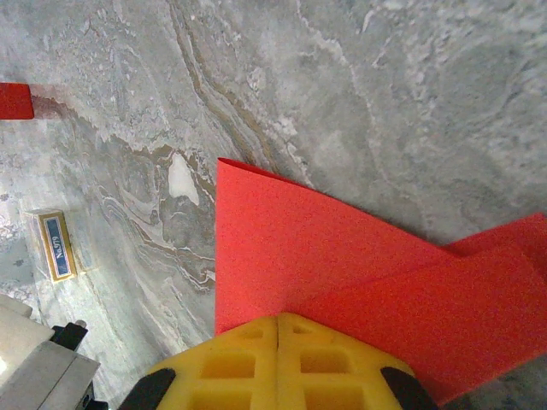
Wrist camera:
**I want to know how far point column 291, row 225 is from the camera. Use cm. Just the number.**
8.3

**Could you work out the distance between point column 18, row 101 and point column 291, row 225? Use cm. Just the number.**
31.1

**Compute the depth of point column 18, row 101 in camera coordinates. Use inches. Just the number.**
11.0

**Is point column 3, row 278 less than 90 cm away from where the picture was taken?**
Yes

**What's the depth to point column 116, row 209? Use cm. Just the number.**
18.2

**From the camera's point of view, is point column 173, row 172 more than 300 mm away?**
No

